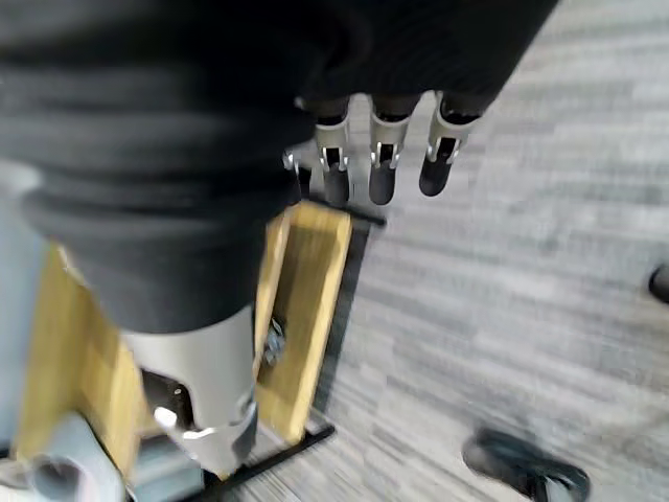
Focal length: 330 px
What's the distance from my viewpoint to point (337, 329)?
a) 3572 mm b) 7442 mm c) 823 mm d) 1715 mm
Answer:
c
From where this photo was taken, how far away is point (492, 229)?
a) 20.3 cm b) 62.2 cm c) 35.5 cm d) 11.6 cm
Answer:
b
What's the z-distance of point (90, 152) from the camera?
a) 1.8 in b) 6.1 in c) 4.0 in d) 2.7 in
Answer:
a
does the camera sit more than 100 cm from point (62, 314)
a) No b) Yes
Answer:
a
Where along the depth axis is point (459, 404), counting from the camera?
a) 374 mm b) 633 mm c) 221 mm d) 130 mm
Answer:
b
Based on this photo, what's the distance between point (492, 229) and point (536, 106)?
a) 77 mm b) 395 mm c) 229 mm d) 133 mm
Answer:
c
